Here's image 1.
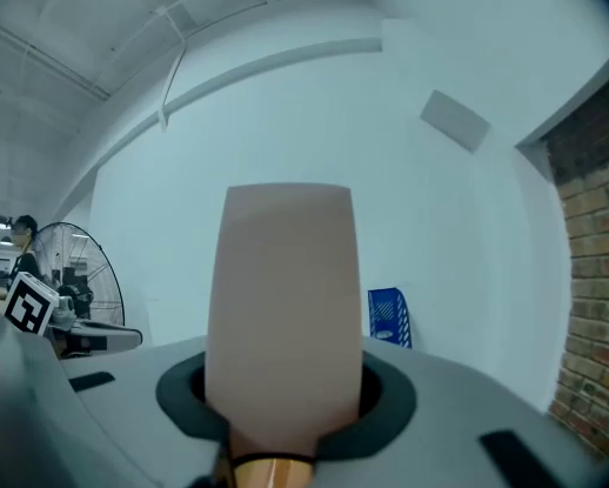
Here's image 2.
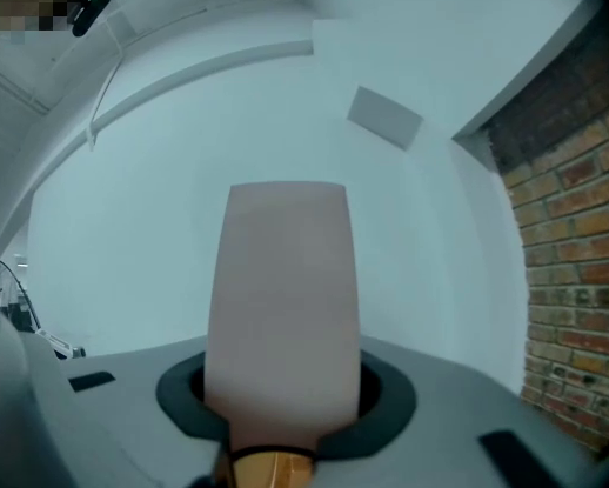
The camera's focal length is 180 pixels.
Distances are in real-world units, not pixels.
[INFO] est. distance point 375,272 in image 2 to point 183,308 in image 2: 57.6 cm
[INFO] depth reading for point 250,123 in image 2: 53.8 cm
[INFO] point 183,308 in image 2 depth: 44.2 cm
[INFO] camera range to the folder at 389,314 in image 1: 46.3 cm
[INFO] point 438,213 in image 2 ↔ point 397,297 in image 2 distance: 28.8 cm
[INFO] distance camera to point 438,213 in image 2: 48.0 cm
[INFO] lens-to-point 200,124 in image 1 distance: 70.1 cm
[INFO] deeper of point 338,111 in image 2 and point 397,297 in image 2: Point 338,111 in image 2
